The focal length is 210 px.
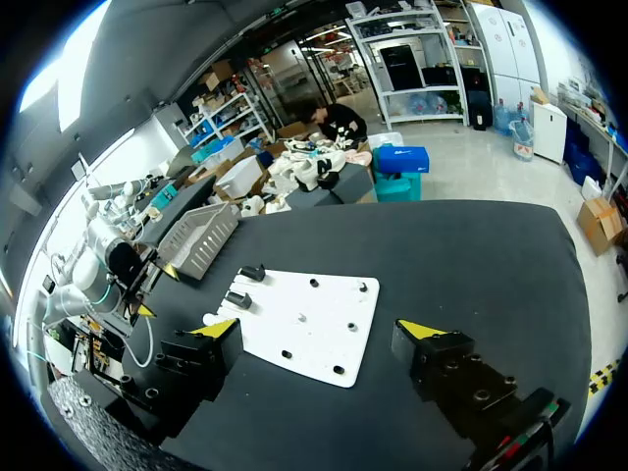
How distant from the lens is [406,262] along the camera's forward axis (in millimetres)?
296

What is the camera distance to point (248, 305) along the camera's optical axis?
0.342 m

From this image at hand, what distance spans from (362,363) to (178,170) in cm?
452.0

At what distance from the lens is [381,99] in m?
2.296

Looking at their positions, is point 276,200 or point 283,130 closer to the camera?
point 276,200

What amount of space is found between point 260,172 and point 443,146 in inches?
77.97

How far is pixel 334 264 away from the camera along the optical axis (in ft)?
1.155

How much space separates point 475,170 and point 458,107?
1373 mm

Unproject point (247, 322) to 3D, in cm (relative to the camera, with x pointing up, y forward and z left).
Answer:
(-13.3, 33.0, 12.3)

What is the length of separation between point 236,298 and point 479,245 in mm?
418

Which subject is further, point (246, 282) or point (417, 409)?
point (246, 282)

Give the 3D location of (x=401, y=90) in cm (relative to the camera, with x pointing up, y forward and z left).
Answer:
(207.7, 201.5, -111.2)

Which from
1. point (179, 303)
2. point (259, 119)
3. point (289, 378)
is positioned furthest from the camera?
point (259, 119)

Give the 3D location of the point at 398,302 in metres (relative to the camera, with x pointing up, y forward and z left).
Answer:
(-0.077, 0.261, -0.110)

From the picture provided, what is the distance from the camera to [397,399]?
177 millimetres

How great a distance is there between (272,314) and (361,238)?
20.3cm

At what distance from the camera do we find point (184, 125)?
12.235ft

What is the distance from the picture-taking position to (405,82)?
1.894 metres

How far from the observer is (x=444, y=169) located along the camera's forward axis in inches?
60.97

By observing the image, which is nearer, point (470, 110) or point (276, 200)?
point (276, 200)

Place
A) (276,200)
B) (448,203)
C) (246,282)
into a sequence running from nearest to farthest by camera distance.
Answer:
(448,203) < (246,282) < (276,200)

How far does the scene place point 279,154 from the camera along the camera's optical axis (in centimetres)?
277.9

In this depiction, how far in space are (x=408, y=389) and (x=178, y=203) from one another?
5.951ft
